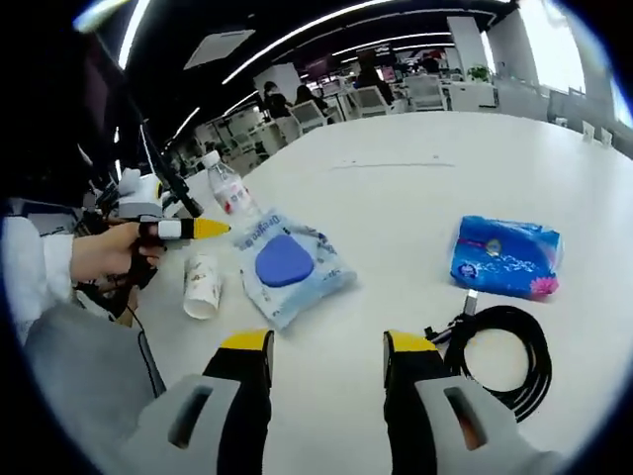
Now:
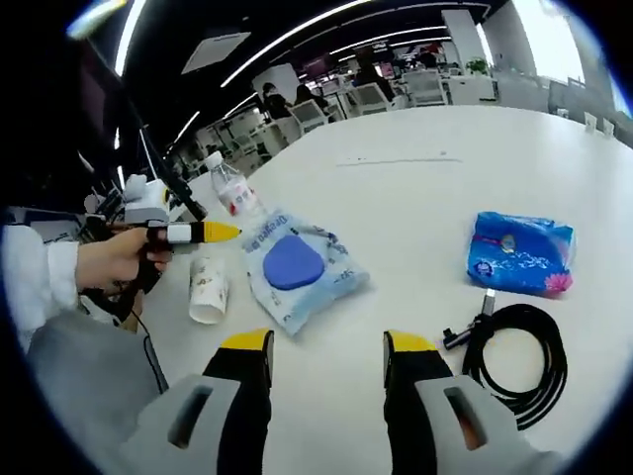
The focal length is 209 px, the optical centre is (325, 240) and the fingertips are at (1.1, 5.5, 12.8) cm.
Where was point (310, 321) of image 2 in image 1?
[298, 317]
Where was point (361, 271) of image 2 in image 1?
[348, 270]
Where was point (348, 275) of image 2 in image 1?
[335, 274]
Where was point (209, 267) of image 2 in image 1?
[203, 264]
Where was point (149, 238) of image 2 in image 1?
[141, 233]
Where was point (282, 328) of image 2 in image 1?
[272, 323]
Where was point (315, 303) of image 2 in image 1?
[303, 300]
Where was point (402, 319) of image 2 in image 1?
[387, 317]
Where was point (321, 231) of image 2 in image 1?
[313, 231]
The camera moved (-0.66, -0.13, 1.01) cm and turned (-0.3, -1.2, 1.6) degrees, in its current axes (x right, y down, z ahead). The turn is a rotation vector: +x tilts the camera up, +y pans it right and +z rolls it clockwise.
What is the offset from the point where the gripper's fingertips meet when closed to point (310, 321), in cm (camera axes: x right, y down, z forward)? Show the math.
Match in image 1: (298, 317)
Lens distortion: small
Corrected for the turn = (298, 317) rotated by (0.3, 1.2, -1.6) degrees = (305, 316)
Shift in x = 305 − 310 = -5 px, too small to triangulate
Depth by eye ≈ 20.8 cm
Right of the camera ≈ -1.6 cm
Down from the camera ≈ 8.5 cm
Offset = (right, down, depth) − fingertips = (-1.6, 8.5, 20.8) − (1.1, 5.5, 12.8) = (-2.7, 3.0, 8.0) cm
Between the fingers? no
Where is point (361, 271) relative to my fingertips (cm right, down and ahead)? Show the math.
Match in image 1: (348, 270)
Lens distortion: small
Corrected for the turn = (348, 270) rotated by (0.3, 1.2, -1.6) degrees = (353, 268)
Shift in x = 353 − 361 = -8 px, too small to triangulate
Depth by eye ≈ 21.3 cm
Right of the camera = (x − centre x) × depth / focal length = (361 − 325) × 21.3 / 209 = 3.7 cm
Down from the camera = (y − centre y) × depth / focal length = (271 − 240) × 21.3 / 209 = 3.2 cm
Offset = (right, down, depth) − fingertips = (3.7, 3.2, 21.3) − (1.1, 5.5, 12.8) = (2.6, -2.3, 8.5) cm
Between the fingers? no
